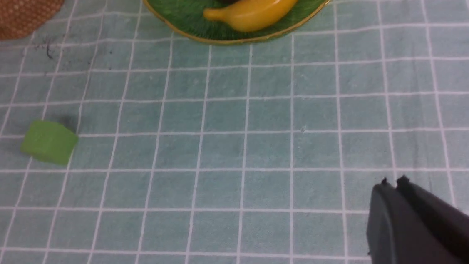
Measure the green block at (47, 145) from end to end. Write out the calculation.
Physical size ≈ 4.6 cm
Opposite edges: (41, 161), (58, 123)
Size in the image = √((58 − 41)² + (161 − 123)²) = 42 px
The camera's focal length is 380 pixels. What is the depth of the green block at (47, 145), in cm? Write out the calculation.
Depth = focal length × physical size / size in the image = 380 × 4.6 / 42 = 41.6 cm
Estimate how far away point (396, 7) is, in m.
0.427
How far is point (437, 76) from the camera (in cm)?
38.8
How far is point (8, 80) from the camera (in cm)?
47.2
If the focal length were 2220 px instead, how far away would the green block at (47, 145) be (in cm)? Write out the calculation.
Depth = focal length × physical size / size in the image = 2220 × 4.6 / 42 = 243.1 cm
